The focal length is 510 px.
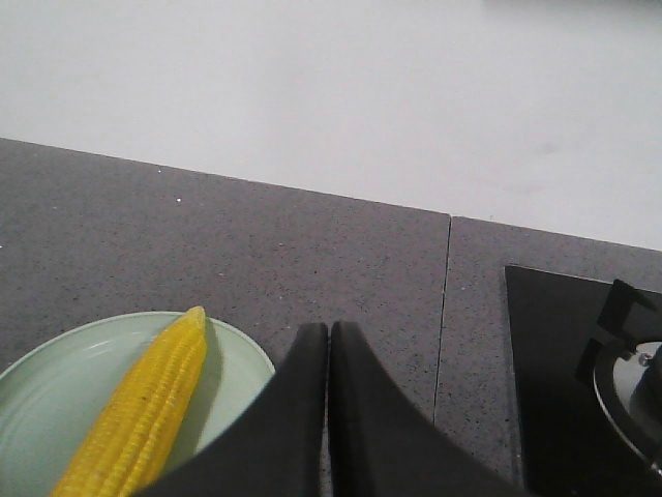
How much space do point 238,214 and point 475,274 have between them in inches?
11.12

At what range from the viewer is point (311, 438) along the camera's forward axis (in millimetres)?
71

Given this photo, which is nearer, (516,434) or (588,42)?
(516,434)

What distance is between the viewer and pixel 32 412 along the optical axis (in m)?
0.34

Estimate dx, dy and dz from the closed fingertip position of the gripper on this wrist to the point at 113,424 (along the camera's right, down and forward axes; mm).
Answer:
(-125, 79, 171)

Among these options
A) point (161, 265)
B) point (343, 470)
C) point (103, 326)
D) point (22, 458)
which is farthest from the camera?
point (161, 265)

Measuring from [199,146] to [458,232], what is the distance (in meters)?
0.36

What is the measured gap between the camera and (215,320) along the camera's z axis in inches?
15.98

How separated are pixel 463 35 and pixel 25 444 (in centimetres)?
52.9

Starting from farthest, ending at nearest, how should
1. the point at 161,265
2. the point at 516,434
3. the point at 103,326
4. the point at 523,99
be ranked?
the point at 523,99 → the point at 161,265 → the point at 103,326 → the point at 516,434

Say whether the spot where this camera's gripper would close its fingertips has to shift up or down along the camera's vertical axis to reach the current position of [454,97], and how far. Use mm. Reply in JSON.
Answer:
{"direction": "up", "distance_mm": 184}

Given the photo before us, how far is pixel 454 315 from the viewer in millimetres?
479

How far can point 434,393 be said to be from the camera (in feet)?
1.29

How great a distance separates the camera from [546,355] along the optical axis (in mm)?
434

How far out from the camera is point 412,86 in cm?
58.4

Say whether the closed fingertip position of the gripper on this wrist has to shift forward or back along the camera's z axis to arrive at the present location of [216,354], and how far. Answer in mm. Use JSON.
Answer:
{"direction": "forward", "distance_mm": 271}

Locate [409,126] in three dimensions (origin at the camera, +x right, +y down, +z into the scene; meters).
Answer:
(0.092, -0.127, 0.608)

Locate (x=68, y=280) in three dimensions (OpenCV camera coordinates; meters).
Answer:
(-0.249, 0.044, 0.482)

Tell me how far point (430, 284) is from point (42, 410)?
35.1cm

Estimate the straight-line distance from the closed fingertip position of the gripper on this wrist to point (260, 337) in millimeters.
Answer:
325

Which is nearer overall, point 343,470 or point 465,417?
point 343,470

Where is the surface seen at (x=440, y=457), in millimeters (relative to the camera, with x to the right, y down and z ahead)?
(14, 29, 66)

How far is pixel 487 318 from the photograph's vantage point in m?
0.48

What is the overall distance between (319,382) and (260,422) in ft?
0.05

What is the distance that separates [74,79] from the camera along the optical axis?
683 mm

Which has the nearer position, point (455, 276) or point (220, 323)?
point (220, 323)

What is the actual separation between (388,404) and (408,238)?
520 millimetres
